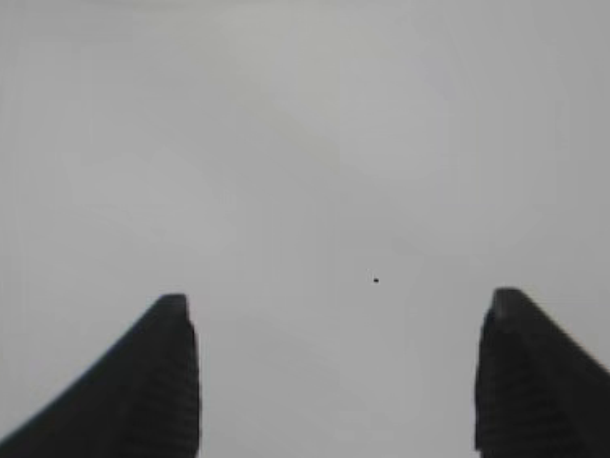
distance camera pixel 334,104
Measure in millimetres. Answer: 419
need distance pixel 445,156 to pixel 334,104
Measure in millimetres. Answer: 66
Compute the depth of pixel 565,319 in camera coordinates. Measure in millimetres. Answer: 414
Can you tell how far pixel 445,156 is from the camera? Measure in millimetres. Answer: 417
Kindly provide the distance between pixel 364,131 and pixel 20,99. Measure in millimetres. Answer: 182
